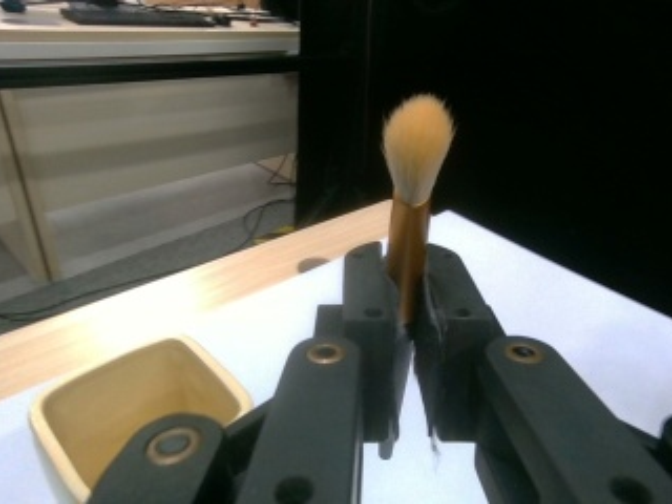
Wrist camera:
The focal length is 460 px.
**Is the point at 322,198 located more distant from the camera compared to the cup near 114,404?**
yes

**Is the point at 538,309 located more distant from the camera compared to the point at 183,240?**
no

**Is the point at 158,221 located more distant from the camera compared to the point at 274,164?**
no

